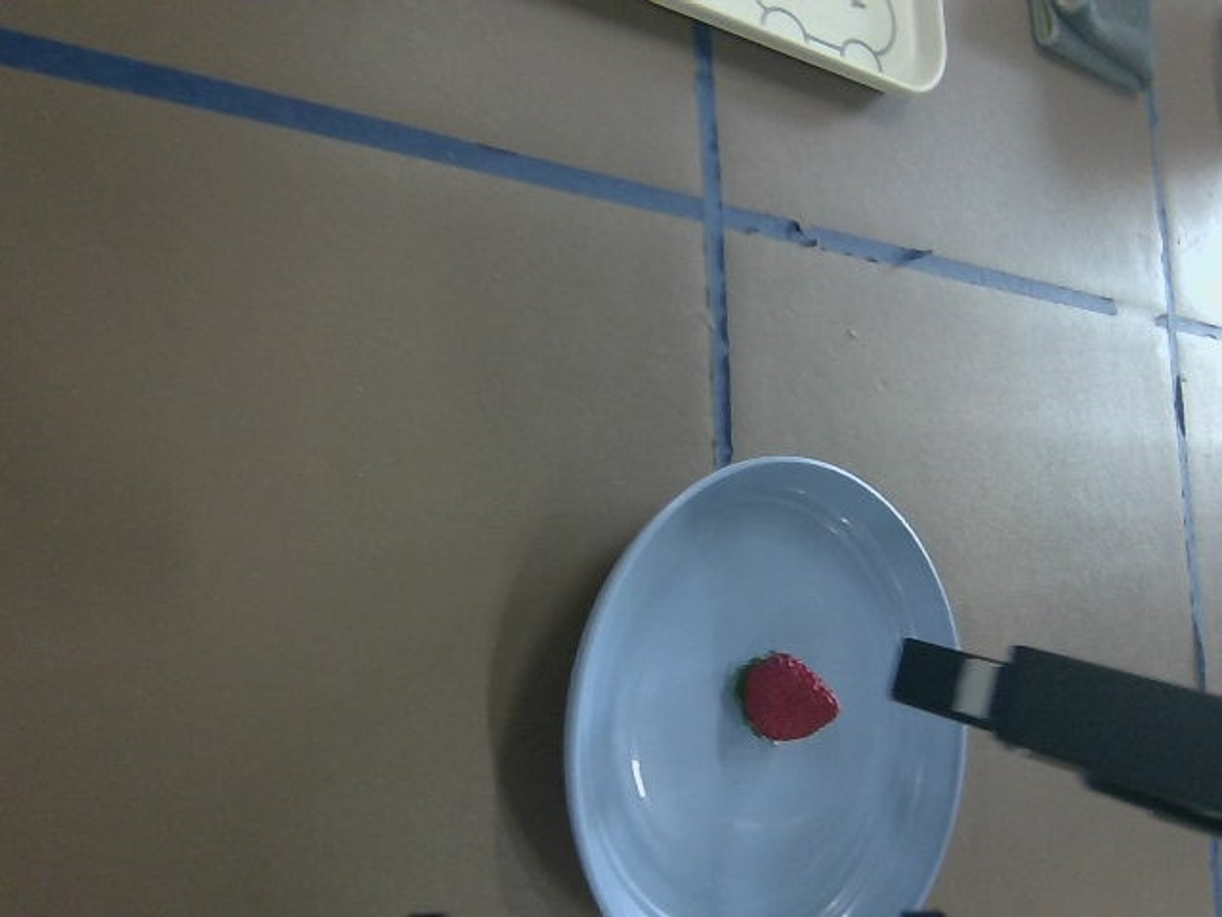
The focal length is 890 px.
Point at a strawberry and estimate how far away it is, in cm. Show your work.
Location: (785, 696)
Edges: (765, 658), (804, 736)
Apparent span = sqrt((804 - 765)^2 + (736 - 658)^2) = 87 px
Physical span ≈ 3.3 cm
Distance = focal length * physical span / apparent span = 890 * 3.3 / 87 = 33.8 cm
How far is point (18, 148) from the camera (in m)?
0.227
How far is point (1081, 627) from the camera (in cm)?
49.7
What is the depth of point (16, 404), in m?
0.223
